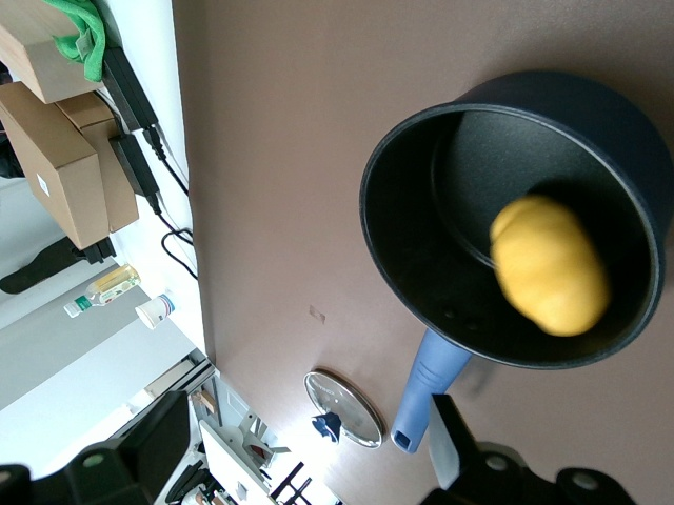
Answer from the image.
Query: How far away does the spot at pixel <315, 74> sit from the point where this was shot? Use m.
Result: 0.354
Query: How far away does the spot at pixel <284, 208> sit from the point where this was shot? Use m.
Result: 0.497
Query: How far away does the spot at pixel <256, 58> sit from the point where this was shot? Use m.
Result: 0.391
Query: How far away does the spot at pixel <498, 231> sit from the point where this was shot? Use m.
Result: 0.274
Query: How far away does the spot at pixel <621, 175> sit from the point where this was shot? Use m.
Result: 0.169
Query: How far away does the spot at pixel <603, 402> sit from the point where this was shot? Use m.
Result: 0.332
